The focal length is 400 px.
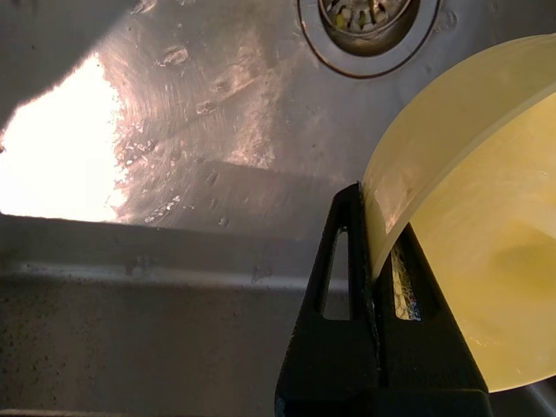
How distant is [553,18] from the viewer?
0.313 m

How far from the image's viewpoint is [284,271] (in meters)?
0.382

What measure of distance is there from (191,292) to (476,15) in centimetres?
32.6

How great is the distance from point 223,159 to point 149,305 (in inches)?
5.17

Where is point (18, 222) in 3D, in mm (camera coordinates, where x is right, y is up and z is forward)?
(-181, -10, 302)

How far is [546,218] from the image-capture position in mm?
150

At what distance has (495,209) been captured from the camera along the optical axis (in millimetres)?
158

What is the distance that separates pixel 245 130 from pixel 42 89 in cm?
13.0

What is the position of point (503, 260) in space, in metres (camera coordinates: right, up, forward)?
(0.096, -0.022, 0.159)

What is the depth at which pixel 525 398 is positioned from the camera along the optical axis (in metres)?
0.346

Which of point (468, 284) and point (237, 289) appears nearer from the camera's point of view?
point (468, 284)

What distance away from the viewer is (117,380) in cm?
27.6

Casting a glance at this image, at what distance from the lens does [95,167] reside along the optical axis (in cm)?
29.7

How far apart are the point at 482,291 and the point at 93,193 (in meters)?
0.267

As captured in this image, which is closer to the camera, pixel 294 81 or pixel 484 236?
pixel 484 236

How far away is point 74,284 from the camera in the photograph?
1.063 feet

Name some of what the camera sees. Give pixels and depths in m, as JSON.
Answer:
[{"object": "bowl", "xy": [549, 238], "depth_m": 0.153}]
